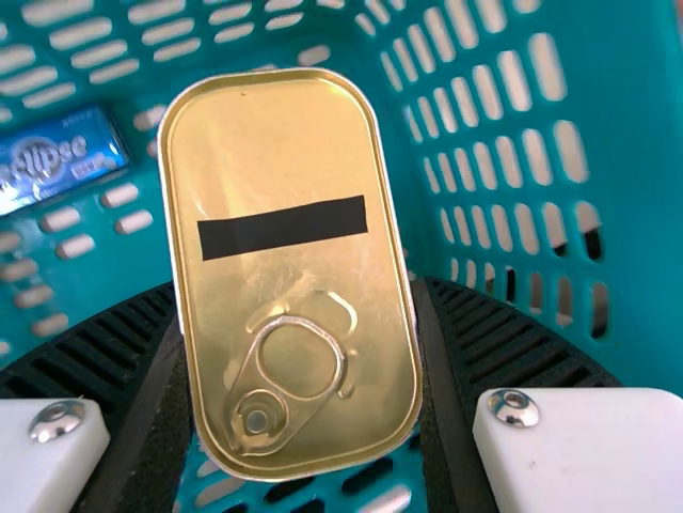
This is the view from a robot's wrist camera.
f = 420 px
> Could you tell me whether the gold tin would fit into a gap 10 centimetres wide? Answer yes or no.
Yes
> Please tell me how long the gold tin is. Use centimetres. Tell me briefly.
I make the gold tin about 10.2 centimetres.
